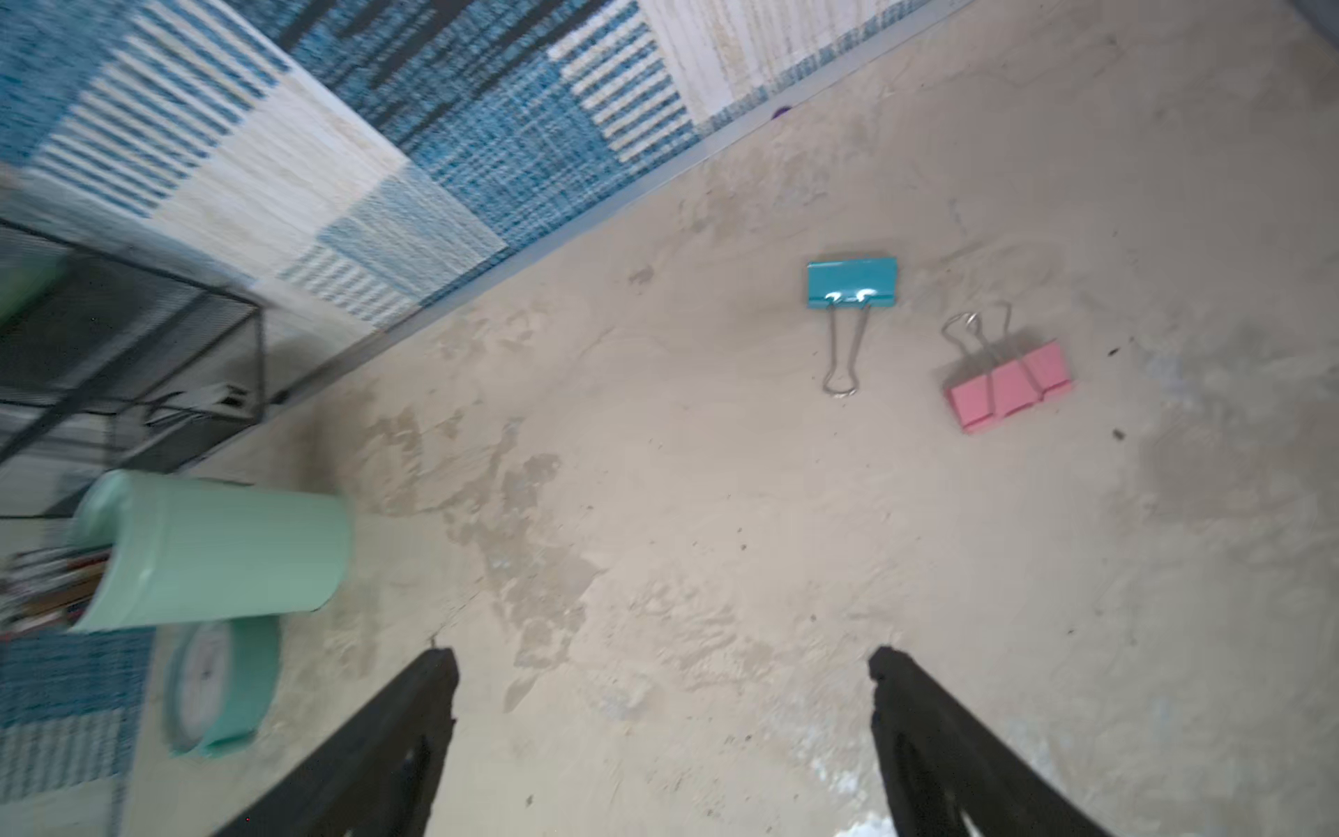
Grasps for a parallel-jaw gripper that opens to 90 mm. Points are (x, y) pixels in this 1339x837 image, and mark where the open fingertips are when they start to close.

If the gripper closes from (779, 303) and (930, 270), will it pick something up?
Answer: Yes

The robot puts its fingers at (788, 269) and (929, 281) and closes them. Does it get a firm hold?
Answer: Yes

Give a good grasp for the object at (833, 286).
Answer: [[847, 325], [854, 255]]

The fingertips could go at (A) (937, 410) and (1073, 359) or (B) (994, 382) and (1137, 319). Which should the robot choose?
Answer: A

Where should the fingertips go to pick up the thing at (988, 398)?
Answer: [[923, 429], [1091, 346]]

